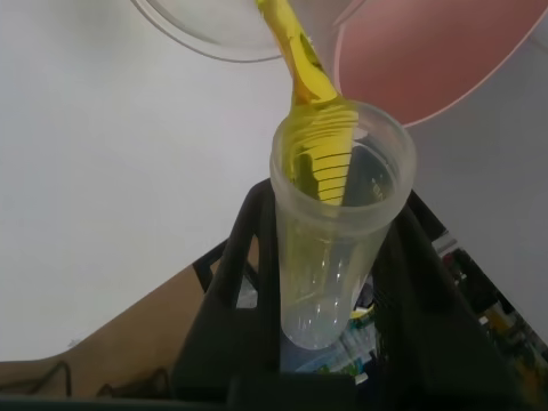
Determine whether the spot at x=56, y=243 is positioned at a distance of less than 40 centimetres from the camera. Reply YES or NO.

YES

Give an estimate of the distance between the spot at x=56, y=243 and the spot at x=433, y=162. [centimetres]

Estimated: 41 centimetres.

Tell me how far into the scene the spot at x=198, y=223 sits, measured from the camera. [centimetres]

I'd say 35 centimetres.

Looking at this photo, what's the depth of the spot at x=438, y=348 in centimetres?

Somewhere near 7 centimetres.

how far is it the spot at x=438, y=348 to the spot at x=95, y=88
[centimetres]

Looks like 21 centimetres.

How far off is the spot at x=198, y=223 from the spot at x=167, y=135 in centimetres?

I get 12 centimetres.

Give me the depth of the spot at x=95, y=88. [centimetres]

That's 21 centimetres.

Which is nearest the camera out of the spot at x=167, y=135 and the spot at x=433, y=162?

The spot at x=167, y=135 is the nearer one.

